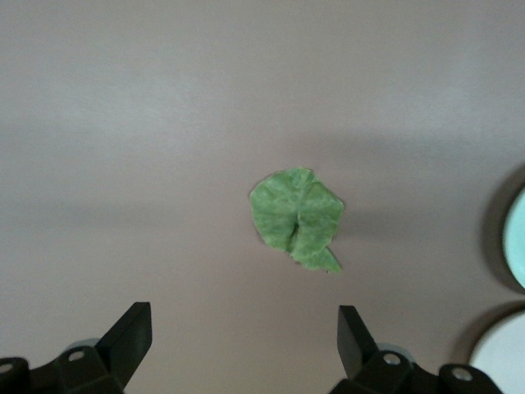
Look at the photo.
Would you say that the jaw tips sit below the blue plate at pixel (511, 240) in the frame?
yes
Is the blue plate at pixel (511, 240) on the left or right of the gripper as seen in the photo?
right
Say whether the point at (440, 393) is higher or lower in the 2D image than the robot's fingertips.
lower
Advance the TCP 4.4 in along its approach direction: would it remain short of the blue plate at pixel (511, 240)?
yes
